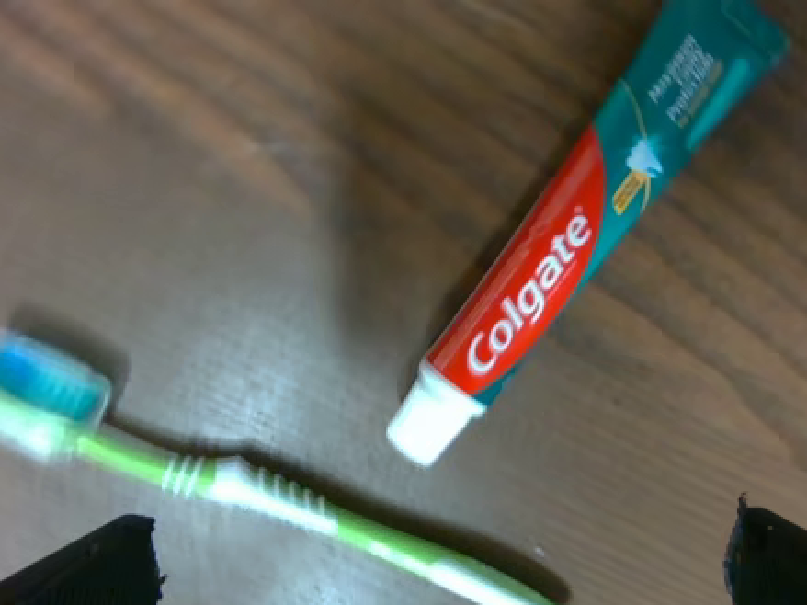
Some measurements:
Query: From the camera's view, which side of the toothpaste tube located at [714, 45], right or left, is farther from the gripper?
A) right
B) left
Result: A) right
Query: Should the operator aim the camera further right or left to push the toothpaste tube located at [714, 45] out of the frame sooner?
A) right
B) left
Result: B) left
Query: Scanning this photo from top to bottom, which do you reach first, the toothbrush located at [24, 392] or the toothpaste tube located at [714, 45]?
A) the toothpaste tube
B) the toothbrush
Result: A) the toothpaste tube
Query: If you pan a magnifier downward starting at the photo's top edge, which of the toothbrush located at [24, 392] or the toothpaste tube located at [714, 45] does it pass over first?
A) the toothpaste tube
B) the toothbrush
Result: A) the toothpaste tube
